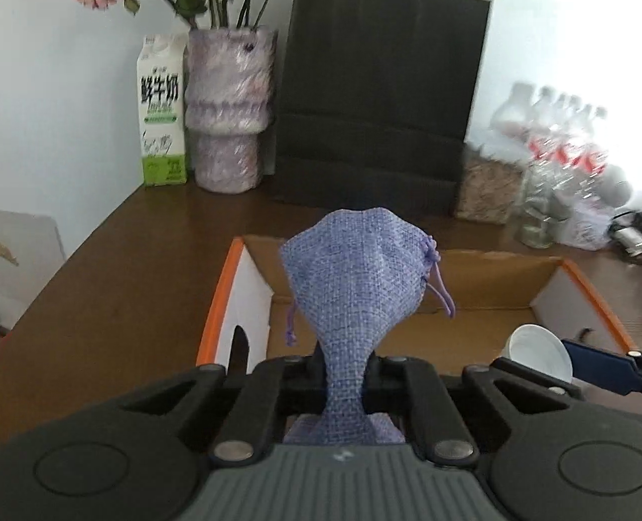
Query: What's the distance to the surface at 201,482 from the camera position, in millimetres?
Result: 52
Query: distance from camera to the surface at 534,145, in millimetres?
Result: 504
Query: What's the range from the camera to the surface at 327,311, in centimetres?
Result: 13.2
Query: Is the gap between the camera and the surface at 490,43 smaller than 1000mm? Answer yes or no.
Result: yes
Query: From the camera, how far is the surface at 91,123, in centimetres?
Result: 60.0
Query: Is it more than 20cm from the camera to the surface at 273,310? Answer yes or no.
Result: yes
